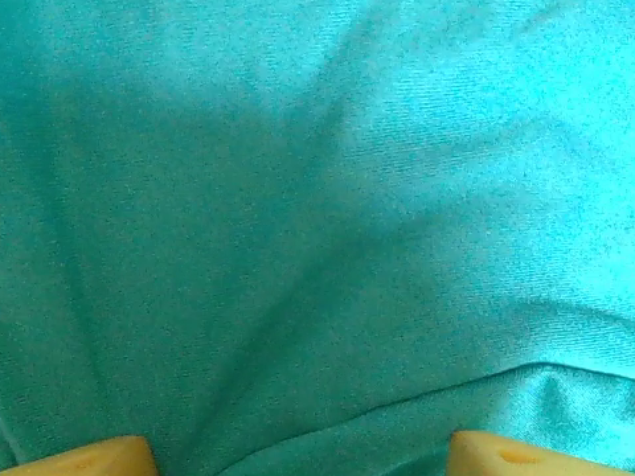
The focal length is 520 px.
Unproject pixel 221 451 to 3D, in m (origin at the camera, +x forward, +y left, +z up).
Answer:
(0.088, 0.017, -0.038)

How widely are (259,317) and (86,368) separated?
0.030m

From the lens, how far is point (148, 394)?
0.085 m

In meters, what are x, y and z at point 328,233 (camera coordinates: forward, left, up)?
(0.090, -0.002, 0.001)

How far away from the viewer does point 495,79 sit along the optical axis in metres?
0.093

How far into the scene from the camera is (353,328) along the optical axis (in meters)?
0.091

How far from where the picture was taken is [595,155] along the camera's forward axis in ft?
0.333

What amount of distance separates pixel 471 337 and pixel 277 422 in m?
0.039

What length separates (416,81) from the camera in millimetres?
89

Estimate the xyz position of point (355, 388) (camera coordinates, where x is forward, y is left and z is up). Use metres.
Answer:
(0.091, -0.007, -0.027)

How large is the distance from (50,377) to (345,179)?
0.059m

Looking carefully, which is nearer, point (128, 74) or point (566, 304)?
point (128, 74)

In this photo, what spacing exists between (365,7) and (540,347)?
6.9cm

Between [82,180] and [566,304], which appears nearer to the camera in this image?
[82,180]

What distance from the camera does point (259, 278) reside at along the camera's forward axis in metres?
0.089

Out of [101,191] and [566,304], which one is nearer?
[101,191]

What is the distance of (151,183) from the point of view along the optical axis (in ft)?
0.268

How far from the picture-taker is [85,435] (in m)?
0.083

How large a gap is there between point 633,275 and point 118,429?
0.103 metres

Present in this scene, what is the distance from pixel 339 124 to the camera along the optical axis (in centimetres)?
8.8

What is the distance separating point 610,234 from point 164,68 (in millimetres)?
88
